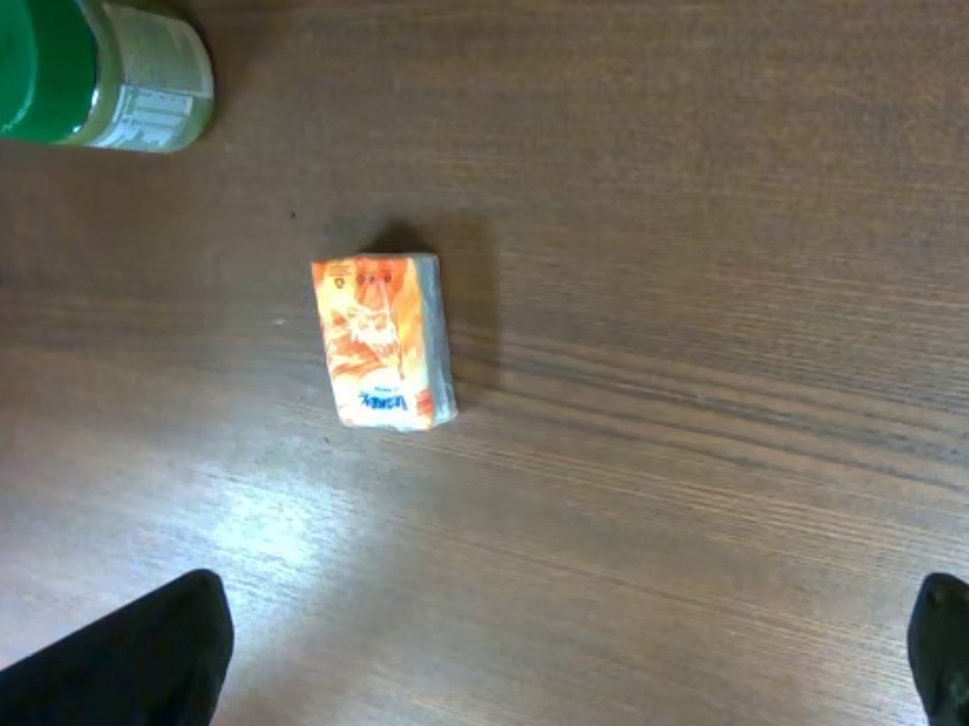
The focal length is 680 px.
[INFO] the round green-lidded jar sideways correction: 19.1 cm to the left.
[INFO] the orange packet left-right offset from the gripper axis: 7.7 cm to the left.
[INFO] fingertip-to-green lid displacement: 20.8 cm to the left, then 7.8 cm up, then 20.5 cm forward.
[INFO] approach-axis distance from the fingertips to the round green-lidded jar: 20.6 cm.
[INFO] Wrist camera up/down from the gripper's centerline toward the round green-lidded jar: Up.
